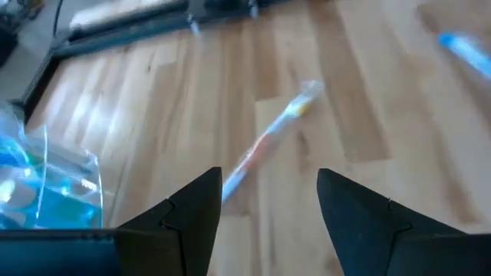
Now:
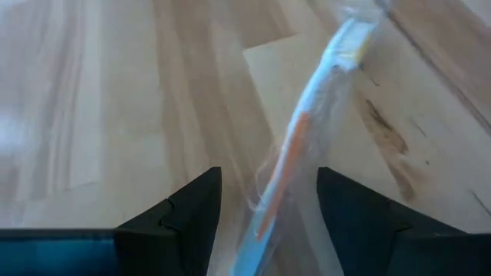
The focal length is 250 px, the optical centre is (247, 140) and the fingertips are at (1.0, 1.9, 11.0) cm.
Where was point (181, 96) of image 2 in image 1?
[224, 121]
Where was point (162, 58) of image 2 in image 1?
[220, 102]
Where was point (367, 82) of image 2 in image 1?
[304, 122]
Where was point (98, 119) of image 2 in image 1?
[189, 126]
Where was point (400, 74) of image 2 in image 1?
[319, 122]
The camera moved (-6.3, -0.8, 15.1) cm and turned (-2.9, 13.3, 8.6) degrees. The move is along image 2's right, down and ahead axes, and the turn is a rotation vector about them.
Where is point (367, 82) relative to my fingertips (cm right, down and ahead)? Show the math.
Match in image 1: (304, 122)
Lens distortion: small
With the camera's turn undone = (304, 122) rotated by (2.9, -13.3, -8.6) degrees = (241, 106)
Parallax in x = 241 - 367 = -126 px
Pixels from centre = 241 - 247 = -6 px
Depth = (focal length · move right - pixels from centre · move ahead) / parallax = (250 · (-6.3) - (-6) · 15.1) / (-126) = (-1575 - (-90.6)) / (-126) = -1484.4 / (-126) = 11.8 cm
Right of the camera = (x - centre x) · depth / focal length = (367 - 247) · 11.8 / 250 = 5.7 cm
Down from the camera = (y - centre y) · depth / focal length = (82 - 140) · 11.8 / 250 = -2.7 cm
From the fingertips = (right, down, depth) - fingertips = (5.7, -2.7, 11.8) - (1.0, 1.9, 11.0) = (4.7, -4.6, 0.8) cm
Is that point where the fingertips would close? no
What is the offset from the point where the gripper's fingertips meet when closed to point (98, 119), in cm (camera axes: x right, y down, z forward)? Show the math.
Match in image 1: (189, 126)
Lens distortion: small, but the shift is too small to rely on once the turn is undone
Depth by eye ≈ 12.7 cm
Right of the camera = (x - centre x) · depth / focal length = (98 - 247) · 12.7 / 250 = -7.6 cm
Down from the camera = (y - centre y) · depth / focal length = (119 - 140) · 12.7 / 250 = -1.1 cm
From the fingertips = (right, down, depth) - fingertips = (-7.6, -1.1, 12.7) - (1.0, 1.9, 11.0) = (-8.6, -3.0, 1.7) cm
Is that point where the fingertips would close? no
